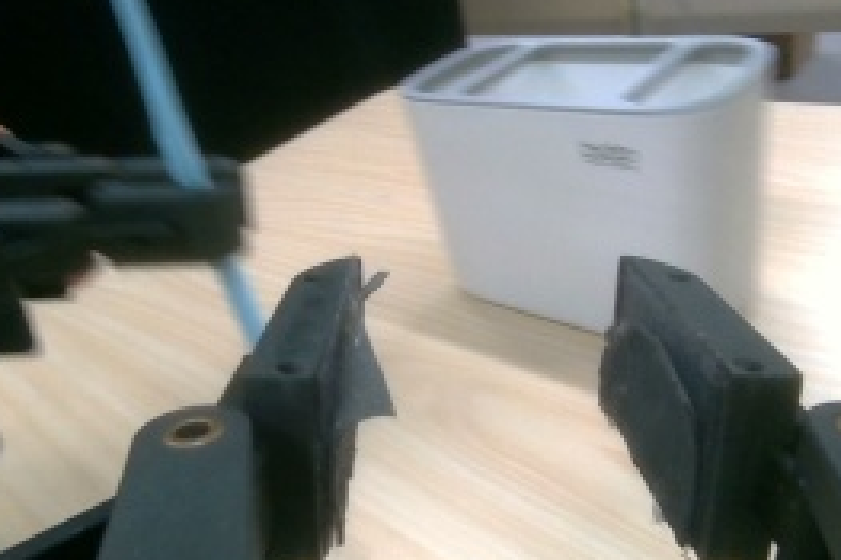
The estimated width of the white holder box @ (589, 136) is 140 millimeters.
When the white holder box @ (589, 136) and the toothbrush @ (180, 152) are compared by distance to the camera, the closer is the toothbrush.
